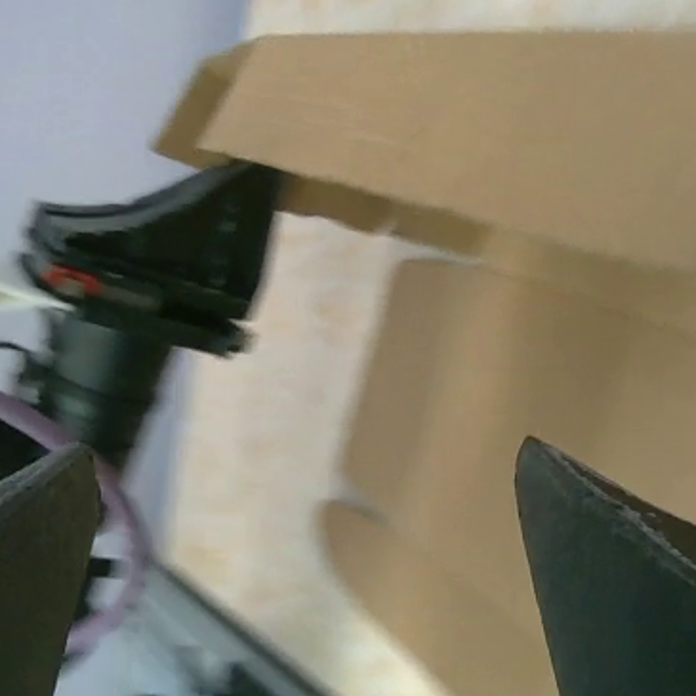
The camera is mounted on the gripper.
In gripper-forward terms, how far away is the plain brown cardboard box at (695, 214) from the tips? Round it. 5 cm.
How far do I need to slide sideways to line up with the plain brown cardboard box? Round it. Right: 9 cm.
